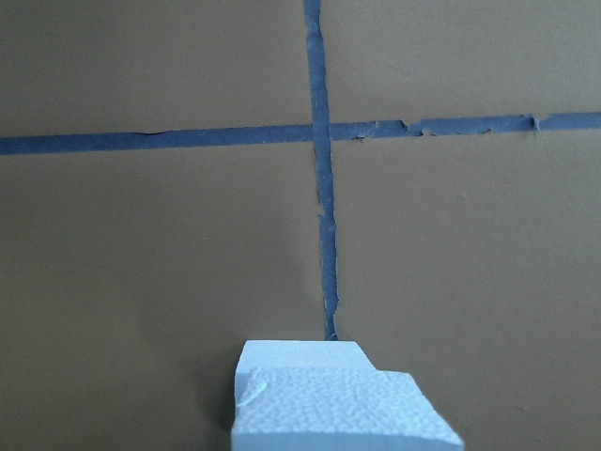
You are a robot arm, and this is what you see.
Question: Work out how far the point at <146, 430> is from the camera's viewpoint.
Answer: I'd say 0.238 meters.

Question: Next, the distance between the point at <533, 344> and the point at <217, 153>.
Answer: Roughly 0.212 meters.

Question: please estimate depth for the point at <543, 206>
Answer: 0.255 meters.

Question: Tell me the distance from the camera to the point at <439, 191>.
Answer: About 0.252 meters.

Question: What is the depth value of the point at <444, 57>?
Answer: The depth is 0.255 meters.

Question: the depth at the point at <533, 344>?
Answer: Around 0.252 meters.

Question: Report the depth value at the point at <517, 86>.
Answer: Its depth is about 0.257 meters.

